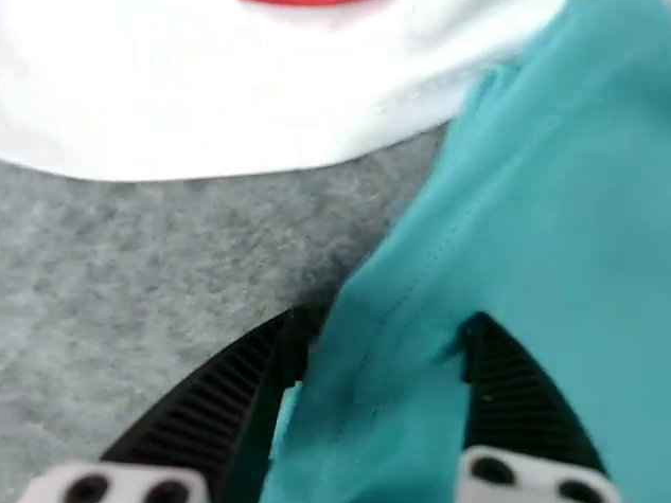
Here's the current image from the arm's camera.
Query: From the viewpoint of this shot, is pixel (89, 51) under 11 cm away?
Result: yes
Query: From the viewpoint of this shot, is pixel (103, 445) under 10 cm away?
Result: no
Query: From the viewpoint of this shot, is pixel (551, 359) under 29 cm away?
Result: yes
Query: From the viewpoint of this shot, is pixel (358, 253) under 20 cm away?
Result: yes
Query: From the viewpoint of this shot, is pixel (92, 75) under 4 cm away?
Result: no
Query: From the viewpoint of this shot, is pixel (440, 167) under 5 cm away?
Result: no
